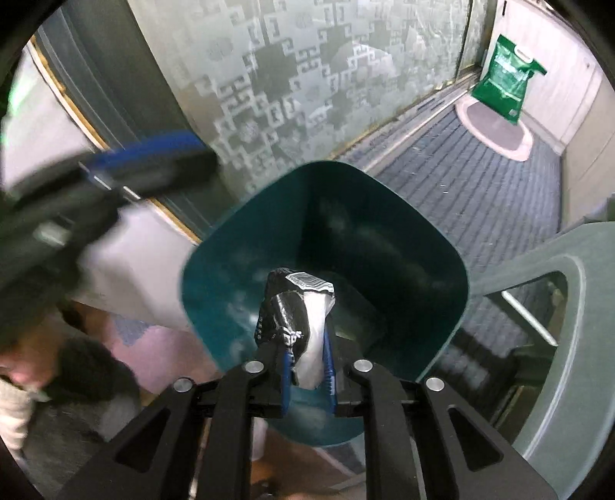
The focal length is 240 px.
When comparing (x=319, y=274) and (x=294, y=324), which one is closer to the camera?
(x=294, y=324)

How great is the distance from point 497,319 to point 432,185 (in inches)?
15.06

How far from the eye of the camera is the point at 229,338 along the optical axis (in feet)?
0.781

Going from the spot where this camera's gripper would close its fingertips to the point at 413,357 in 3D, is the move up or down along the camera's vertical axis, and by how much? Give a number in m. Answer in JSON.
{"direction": "down", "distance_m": 0.059}

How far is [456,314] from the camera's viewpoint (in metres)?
0.176

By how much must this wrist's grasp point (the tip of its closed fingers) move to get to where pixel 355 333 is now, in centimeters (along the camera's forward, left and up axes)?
(28.7, -8.8, -10.0)

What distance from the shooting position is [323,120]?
331 mm

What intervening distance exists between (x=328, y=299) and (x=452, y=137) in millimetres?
812

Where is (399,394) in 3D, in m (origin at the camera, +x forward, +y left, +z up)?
(0.064, -0.030, -0.044)

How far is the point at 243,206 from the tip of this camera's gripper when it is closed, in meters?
0.146

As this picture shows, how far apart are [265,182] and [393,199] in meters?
0.205

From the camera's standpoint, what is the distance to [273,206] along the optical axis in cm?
25.7

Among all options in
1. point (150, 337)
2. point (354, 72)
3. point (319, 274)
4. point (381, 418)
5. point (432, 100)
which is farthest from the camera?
point (150, 337)

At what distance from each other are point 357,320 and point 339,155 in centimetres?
32.1

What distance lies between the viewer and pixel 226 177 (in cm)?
28.3

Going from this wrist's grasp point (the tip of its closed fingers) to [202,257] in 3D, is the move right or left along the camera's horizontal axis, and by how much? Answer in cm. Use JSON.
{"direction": "left", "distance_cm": 10.5}

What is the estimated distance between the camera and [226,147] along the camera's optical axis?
0.814 ft

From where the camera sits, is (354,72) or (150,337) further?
(150,337)

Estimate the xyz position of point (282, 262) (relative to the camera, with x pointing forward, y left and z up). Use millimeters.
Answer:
(363, 38, -5)

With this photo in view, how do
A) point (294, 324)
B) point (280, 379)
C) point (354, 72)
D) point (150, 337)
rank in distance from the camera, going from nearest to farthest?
1. point (280, 379)
2. point (294, 324)
3. point (354, 72)
4. point (150, 337)

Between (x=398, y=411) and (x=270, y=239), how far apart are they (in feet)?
0.856

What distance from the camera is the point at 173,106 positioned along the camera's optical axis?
15.9 cm

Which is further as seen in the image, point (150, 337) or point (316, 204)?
point (150, 337)

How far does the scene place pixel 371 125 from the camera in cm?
43.7

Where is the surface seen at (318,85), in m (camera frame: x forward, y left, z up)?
(0.266, -0.016, 0.244)

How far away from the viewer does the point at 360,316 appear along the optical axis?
42.8cm

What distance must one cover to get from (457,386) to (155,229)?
1.913ft
